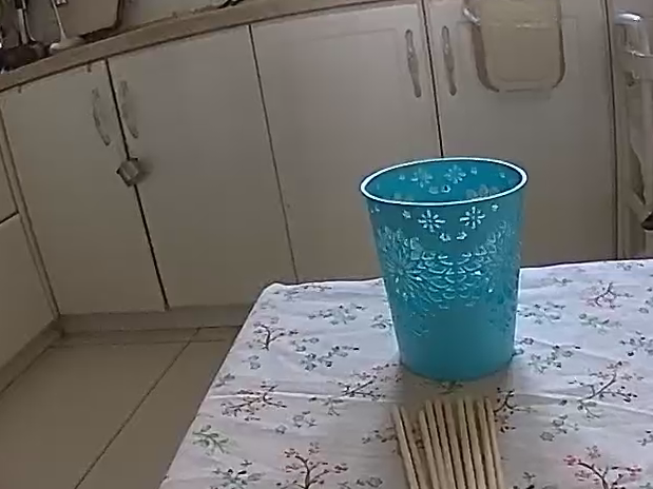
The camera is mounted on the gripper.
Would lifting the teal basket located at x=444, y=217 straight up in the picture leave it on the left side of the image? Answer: no
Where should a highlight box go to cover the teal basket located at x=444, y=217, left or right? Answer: right
